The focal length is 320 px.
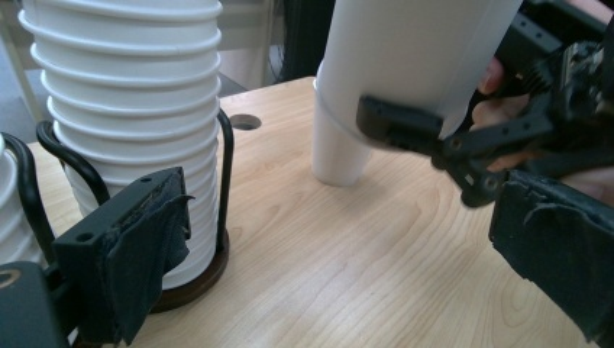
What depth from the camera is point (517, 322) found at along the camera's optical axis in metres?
0.263

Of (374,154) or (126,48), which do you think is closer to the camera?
(126,48)

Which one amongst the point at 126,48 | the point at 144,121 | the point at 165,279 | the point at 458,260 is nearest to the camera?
the point at 126,48

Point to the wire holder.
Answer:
(223, 167)

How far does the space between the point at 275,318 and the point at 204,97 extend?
0.549ft

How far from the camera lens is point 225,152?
21.2 centimetres

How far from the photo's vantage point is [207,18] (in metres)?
0.147

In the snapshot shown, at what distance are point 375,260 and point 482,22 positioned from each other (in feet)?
0.723

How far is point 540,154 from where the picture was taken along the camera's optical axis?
14.5cm

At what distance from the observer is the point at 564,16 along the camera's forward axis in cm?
16.2

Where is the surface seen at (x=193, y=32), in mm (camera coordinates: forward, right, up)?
(143, -52, 65)

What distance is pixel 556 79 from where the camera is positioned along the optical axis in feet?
0.469

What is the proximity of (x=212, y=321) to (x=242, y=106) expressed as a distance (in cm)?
35.4

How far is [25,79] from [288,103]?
1288 mm

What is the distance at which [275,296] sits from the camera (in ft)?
0.823

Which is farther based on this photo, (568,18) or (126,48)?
(568,18)

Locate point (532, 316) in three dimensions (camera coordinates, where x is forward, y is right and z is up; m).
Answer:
(0.270, 0.195, -0.124)

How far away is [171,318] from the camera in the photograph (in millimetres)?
225
